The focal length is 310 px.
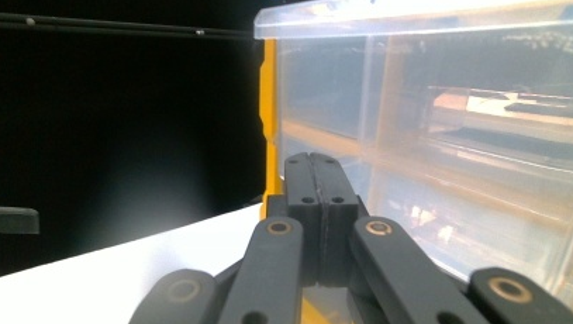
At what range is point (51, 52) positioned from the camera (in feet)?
2.96

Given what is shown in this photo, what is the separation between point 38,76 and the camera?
2.940 feet

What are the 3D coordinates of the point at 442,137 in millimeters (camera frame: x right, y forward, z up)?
(93, 183, 15)

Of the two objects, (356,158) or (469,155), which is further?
(356,158)

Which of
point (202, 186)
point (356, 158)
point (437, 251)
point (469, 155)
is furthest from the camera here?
point (202, 186)

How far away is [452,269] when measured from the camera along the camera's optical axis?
190 millimetres

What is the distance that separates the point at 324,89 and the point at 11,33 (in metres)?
1.04

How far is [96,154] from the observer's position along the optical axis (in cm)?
103.7

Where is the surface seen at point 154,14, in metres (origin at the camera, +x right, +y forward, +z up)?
(-0.468, 1.064, 0.520)

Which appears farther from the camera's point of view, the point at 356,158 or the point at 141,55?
the point at 141,55

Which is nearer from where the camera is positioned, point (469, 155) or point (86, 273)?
point (469, 155)

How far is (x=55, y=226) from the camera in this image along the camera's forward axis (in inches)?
39.35

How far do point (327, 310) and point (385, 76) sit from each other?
22.6 cm

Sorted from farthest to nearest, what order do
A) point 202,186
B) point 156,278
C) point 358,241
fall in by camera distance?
point 202,186 → point 156,278 → point 358,241

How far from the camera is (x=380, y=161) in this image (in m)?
0.22

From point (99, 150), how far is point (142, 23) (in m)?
0.47

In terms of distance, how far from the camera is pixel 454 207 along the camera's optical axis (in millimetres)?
183

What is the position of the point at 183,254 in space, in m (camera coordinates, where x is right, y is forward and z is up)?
(-0.149, 0.439, -0.133)

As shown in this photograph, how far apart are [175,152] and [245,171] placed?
0.35m

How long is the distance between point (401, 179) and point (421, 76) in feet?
0.22

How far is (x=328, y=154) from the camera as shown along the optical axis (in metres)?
0.25

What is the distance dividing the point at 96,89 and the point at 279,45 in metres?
0.96

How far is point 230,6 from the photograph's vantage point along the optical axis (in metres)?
1.23
